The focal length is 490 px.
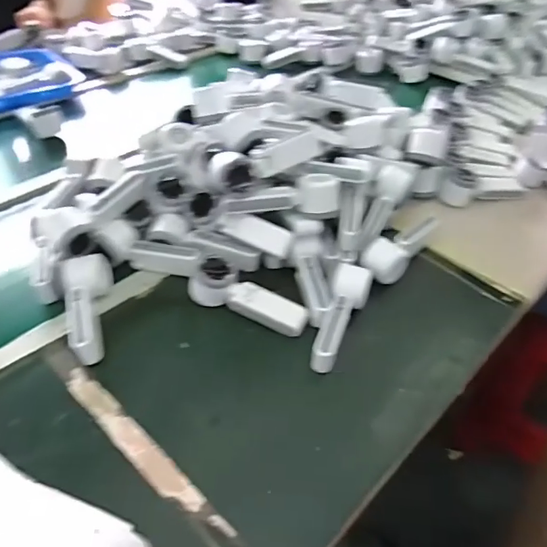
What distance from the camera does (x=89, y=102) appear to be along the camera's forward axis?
4.160ft

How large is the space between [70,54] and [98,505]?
1238 mm

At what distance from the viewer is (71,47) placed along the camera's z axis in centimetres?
136.2

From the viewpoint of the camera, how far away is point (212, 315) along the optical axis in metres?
0.68

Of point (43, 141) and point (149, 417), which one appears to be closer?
point (149, 417)

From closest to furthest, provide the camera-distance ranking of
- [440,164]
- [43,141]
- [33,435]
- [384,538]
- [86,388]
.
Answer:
1. [33,435]
2. [86,388]
3. [440,164]
4. [43,141]
5. [384,538]

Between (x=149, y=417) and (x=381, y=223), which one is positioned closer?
(x=149, y=417)

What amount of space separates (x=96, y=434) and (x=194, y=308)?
0.691 ft

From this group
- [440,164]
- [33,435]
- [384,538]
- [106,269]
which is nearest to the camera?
[33,435]

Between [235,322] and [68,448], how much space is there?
250 mm

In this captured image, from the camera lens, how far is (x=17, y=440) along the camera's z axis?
19.99 inches

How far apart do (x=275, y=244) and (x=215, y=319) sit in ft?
0.45

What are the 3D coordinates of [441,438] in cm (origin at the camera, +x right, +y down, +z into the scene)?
(45.6, 44.8, 133.7)

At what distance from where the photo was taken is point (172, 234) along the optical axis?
2.433 ft

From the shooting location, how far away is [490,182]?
0.90 m

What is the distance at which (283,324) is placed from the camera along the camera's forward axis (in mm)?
650

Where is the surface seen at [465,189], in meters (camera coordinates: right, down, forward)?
(0.345, -0.152, 0.888)

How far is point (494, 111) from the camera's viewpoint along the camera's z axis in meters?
1.13

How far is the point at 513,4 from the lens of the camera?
140.3 cm

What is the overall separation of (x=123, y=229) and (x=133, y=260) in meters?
0.05

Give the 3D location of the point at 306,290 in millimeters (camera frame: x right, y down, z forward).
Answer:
(45, 23, 683)

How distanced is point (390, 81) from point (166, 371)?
1.08m

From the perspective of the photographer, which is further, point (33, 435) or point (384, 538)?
point (384, 538)
